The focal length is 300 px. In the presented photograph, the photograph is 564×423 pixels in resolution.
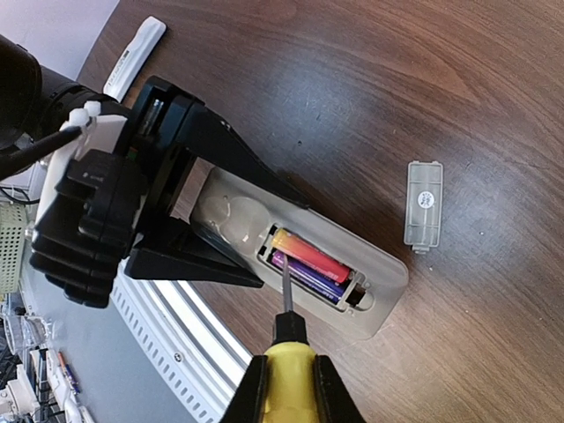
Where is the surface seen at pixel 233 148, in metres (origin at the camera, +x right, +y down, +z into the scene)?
(-0.024, -0.029, 0.136)

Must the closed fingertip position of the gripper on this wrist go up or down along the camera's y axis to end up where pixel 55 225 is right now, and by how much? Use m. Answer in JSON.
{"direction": "up", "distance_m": 0.051}

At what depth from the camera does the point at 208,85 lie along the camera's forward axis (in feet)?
0.924

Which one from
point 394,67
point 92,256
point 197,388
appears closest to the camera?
point 92,256

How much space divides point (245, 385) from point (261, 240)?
95 millimetres

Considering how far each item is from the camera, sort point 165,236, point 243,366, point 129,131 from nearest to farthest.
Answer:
point 129,131 < point 165,236 < point 243,366

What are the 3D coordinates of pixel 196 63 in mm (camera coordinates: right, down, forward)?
(-100, -162, 294)

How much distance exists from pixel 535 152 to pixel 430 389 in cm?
18.2

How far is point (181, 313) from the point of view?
0.924 ft

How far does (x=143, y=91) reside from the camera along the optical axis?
12.2cm

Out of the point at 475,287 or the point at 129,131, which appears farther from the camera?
the point at 475,287

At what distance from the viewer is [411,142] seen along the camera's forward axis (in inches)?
7.58

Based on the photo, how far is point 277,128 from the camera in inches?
9.51

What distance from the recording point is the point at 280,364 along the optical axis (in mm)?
83

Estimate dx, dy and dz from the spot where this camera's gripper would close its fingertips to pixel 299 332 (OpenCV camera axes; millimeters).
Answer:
(3, -12, 6)

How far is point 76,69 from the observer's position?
1.529 feet

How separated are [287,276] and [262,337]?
122 mm

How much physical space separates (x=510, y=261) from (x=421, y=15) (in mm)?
197

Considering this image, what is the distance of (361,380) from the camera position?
0.197m

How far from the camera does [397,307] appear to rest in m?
0.191

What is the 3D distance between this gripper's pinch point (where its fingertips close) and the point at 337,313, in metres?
0.062

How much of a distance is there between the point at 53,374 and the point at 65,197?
67.5cm

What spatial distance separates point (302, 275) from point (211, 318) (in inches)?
5.92

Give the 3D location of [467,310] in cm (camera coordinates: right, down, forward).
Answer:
(12.2, 6.8, 16.8)

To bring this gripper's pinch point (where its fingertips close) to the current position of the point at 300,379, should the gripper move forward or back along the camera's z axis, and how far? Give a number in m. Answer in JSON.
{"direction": "back", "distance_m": 0.018}

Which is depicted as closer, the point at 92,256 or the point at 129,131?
the point at 92,256

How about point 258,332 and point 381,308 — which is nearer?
point 381,308
